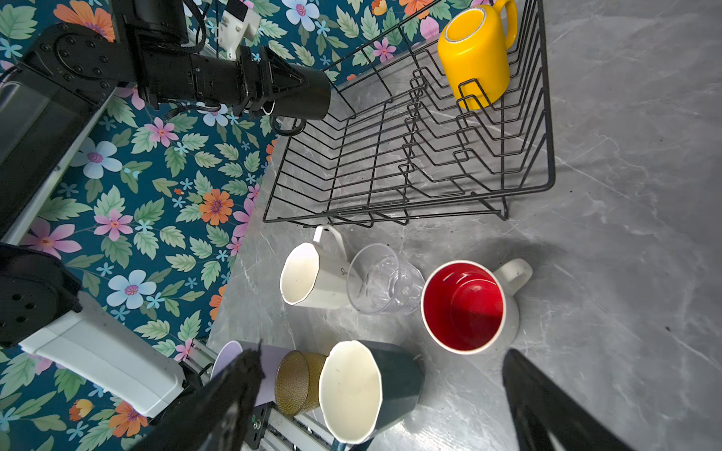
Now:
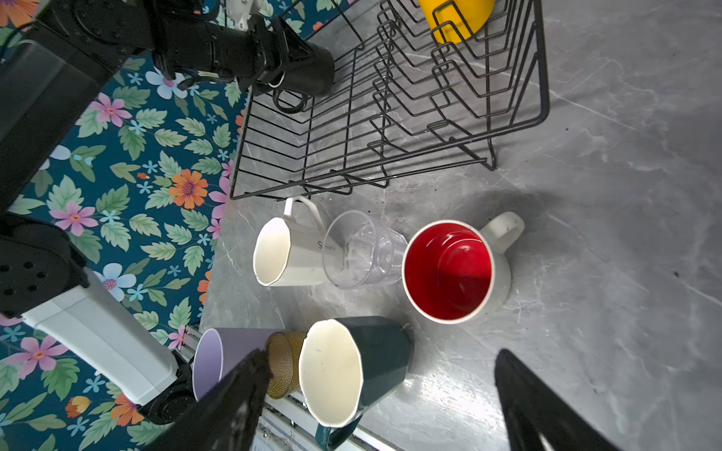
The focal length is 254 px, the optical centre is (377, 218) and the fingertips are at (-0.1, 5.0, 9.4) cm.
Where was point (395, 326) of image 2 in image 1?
[407, 355]
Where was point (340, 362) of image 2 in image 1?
[358, 382]
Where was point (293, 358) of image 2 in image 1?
[310, 377]
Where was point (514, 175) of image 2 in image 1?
[523, 226]
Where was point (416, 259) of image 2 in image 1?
[434, 293]
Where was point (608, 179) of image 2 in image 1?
[607, 238]
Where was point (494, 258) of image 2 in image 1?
[505, 299]
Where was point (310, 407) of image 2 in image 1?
[327, 424]
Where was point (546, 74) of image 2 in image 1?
[552, 146]
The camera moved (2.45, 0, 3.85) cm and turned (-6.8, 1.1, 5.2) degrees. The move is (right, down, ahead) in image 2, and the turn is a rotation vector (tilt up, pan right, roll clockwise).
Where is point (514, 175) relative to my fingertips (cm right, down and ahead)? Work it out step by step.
Same point in image 1: (523, 226)
Lens distortion: small
With the camera's turn undone = (523, 226) rotated by (6.8, -1.1, -5.2) degrees = (516, 183)
Parallax in y = 183 - 175 = 8 px, too small to triangulate
Estimated depth ≈ 27.9 cm
Right of the camera ≈ 15.0 cm
Down from the camera ≈ -4.4 cm
From the fingertips = (right, down, depth) - fingertips = (15.0, -4.4, 27.9) - (-0.1, 5.0, 9.4) = (15.1, -9.4, 18.5) cm
Between the fingers? no
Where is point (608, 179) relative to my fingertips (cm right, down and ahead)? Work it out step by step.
Same point in image 1: (607, 238)
Lens distortion: small
With the camera's turn undone = (607, 238) rotated by (6.8, -1.1, -5.2) degrees = (598, 187)
Parallax in x = 598 - 608 = -10 px
Pixels from centre = 598 - 377 = 221 px
Depth = (focal length · move right - pixels from centre · move ahead) / parallax = (254 · 2.45 - 221 · 3.85) / (-10) = (622.3 - 850.85) / (-10) = -228.55 / (-10) = 22.9 cm
Right of the camera ≈ 20.9 cm
Down from the camera ≈ -3.3 cm
From the fingertips = (right, down, depth) - fingertips = (20.9, -3.3, 22.9) - (-0.1, 5.0, 9.4) = (21.0, -8.3, 13.5) cm
Between the fingers? no
